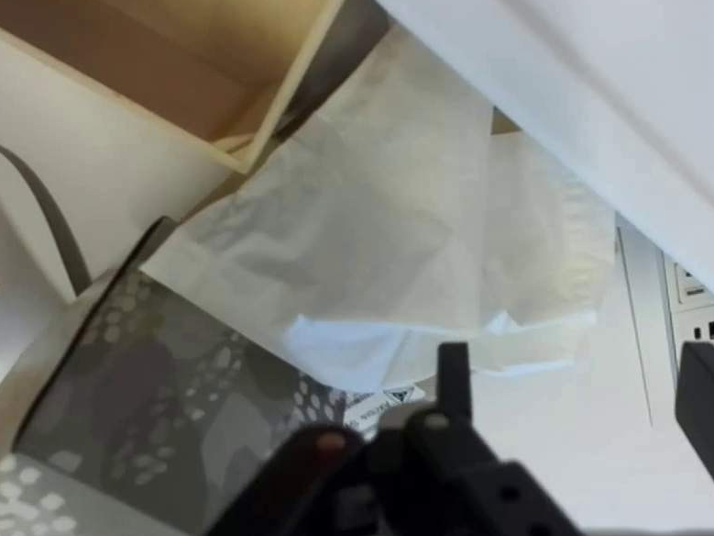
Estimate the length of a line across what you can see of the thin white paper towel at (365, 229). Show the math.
Real size ≈ 14.5 cm
Edge pixels: (276, 151), (528, 370)
Size in pixels = √((528 − 276)² + (370 − 151)²) = 334 px
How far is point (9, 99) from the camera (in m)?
0.303
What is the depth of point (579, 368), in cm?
39.7
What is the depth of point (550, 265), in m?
0.278
